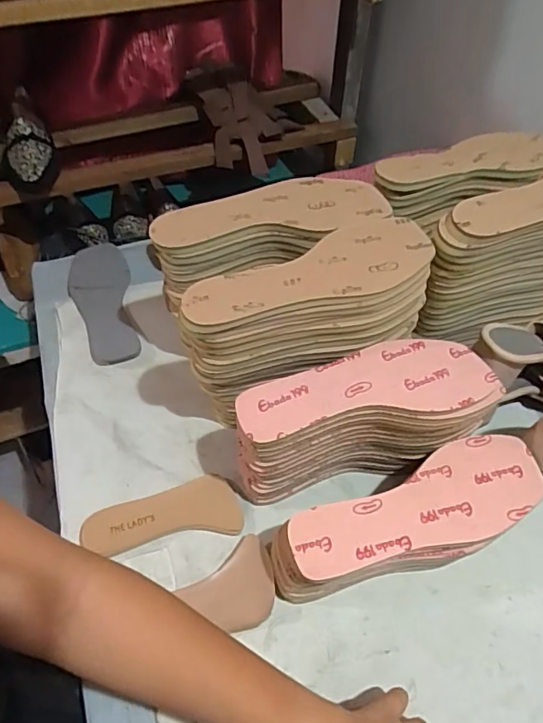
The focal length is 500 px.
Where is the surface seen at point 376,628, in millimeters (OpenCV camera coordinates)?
(95, 243, 451)

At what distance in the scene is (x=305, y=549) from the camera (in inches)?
16.10

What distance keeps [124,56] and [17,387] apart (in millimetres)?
777

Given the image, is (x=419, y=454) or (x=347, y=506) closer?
(x=347, y=506)

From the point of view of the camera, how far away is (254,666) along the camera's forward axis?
31.6cm

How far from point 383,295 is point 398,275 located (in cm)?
2.3

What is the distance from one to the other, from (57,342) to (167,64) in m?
0.62

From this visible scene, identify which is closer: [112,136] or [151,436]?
[151,436]

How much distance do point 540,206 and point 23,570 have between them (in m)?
0.52

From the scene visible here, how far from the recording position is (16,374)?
4.004ft

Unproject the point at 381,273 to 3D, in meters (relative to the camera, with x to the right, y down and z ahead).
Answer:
(0.098, -0.078, 0.451)

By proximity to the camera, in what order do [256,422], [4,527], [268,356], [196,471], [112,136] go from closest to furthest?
[4,527]
[256,422]
[268,356]
[196,471]
[112,136]

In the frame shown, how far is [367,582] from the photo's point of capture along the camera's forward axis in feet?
1.56

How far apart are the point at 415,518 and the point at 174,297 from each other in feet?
1.08

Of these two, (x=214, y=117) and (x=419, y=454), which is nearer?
(x=419, y=454)

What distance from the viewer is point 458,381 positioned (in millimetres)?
452

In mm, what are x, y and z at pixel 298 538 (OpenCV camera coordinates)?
(22, 148, 413)

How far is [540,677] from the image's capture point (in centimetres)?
42.8

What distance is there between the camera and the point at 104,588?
28.9 centimetres

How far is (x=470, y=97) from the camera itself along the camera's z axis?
2.869 feet

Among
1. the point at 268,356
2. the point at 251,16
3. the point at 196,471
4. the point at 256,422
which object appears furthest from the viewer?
the point at 251,16

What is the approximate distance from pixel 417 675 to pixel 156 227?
18.59 inches

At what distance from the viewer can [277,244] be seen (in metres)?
0.52
